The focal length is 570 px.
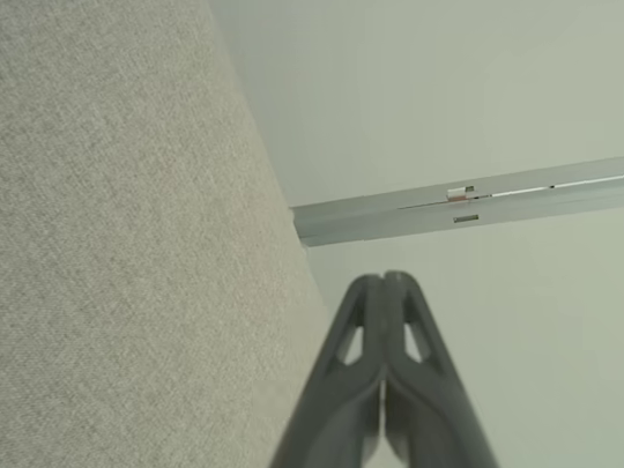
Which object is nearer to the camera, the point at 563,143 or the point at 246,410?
the point at 246,410

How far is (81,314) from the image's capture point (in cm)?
20.8

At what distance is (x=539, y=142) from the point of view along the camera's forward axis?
2.058ft

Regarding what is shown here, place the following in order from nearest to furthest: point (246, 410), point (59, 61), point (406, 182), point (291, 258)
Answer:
point (59, 61), point (246, 410), point (291, 258), point (406, 182)

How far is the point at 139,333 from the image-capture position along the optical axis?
0.234 meters

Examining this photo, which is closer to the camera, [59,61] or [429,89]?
[59,61]

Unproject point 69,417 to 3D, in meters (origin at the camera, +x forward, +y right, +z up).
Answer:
(0.195, -0.081, -0.062)

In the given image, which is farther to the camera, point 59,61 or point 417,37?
point 417,37

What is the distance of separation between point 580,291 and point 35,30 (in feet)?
2.261

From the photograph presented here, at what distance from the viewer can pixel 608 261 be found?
0.671 m

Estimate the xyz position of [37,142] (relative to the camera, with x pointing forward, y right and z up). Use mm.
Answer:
(202, -93, 31)

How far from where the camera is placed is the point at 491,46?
0.588 metres

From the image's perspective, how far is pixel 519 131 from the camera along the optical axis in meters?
0.627

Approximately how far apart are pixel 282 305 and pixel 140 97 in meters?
0.179

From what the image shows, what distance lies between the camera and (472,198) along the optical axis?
2.262ft

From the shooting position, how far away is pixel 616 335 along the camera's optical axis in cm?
71.5

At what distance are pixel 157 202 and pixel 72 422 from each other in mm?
103

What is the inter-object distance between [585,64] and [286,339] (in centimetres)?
43.2

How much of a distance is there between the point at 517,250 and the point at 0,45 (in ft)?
2.105

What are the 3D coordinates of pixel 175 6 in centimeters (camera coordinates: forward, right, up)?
(30.7, -7.0, 11.9)

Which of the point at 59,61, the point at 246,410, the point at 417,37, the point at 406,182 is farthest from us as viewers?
the point at 406,182

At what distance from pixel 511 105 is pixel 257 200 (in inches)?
14.60

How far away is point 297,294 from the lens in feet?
1.398
